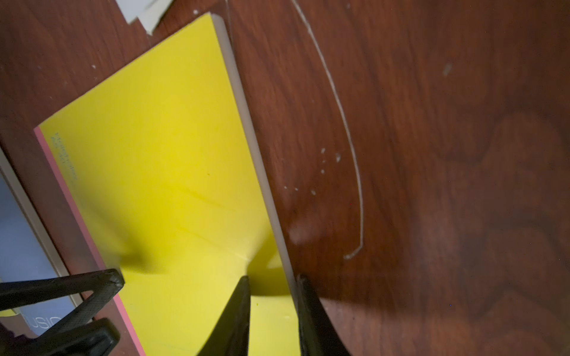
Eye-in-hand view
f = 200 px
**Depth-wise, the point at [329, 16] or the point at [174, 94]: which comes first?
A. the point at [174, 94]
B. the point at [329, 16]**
B

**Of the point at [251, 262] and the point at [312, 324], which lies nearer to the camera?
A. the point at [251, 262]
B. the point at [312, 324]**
B

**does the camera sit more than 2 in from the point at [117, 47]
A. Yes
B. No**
A

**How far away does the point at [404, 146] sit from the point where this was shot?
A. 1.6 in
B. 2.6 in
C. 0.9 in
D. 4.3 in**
B

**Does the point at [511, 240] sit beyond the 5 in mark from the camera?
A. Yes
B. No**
B

